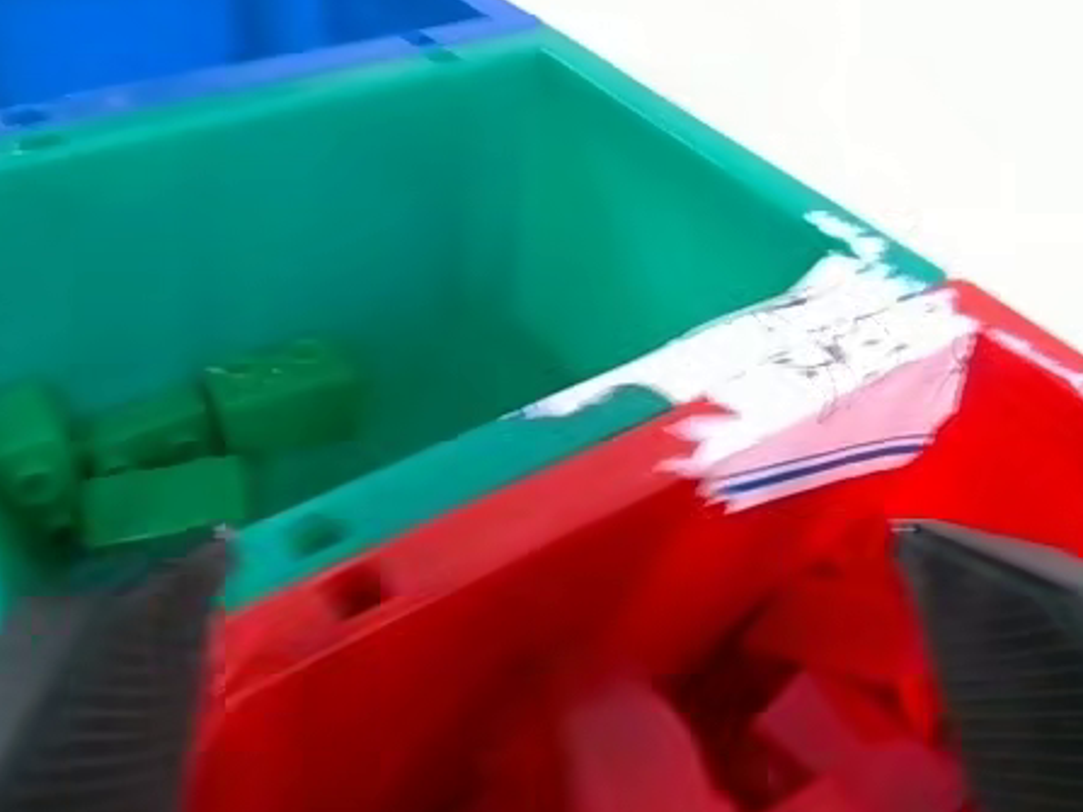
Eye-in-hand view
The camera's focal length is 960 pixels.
Is the width of the green block located at 289,396 too great for fingers that open to 5cm? Reply YES or NO.
Answer:
NO
Work out the camera-relative left/right, up/down and forward/back move that takes the green block located at 289,396 to the spot where the green four-studded brick located at 165,430 is.
Answer:
left: 2.5cm, then down: 0.8cm, then back: 0.9cm
